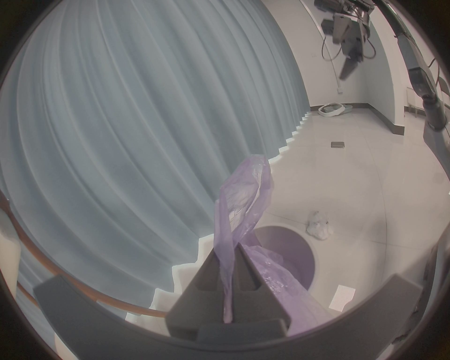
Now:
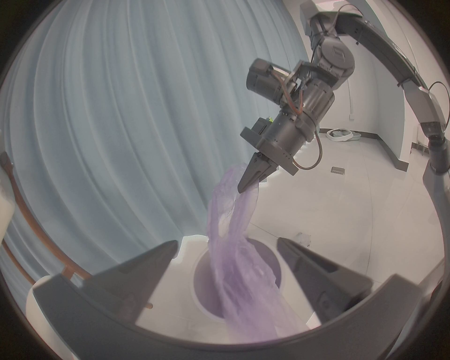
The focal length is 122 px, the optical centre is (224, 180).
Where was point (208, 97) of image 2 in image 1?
[198, 93]
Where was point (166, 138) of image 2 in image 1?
[163, 141]
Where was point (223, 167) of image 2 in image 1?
[226, 161]
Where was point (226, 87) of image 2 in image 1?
[213, 79]
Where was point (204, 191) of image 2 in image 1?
[212, 188]
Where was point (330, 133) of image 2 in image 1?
[322, 109]
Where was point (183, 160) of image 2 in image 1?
[184, 160]
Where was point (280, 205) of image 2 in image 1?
[288, 188]
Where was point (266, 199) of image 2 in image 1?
[273, 185]
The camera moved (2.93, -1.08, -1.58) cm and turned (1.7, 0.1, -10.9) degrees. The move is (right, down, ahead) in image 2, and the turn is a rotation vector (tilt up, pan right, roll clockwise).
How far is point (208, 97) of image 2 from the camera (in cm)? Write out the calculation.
Same point in image 1: (198, 93)
Lens distortion: too large to triangulate
Depth ~ 52.4 cm
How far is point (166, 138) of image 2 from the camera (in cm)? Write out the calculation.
Same point in image 1: (163, 141)
Lens distortion: too large to triangulate
Depth ~ 42.9 cm
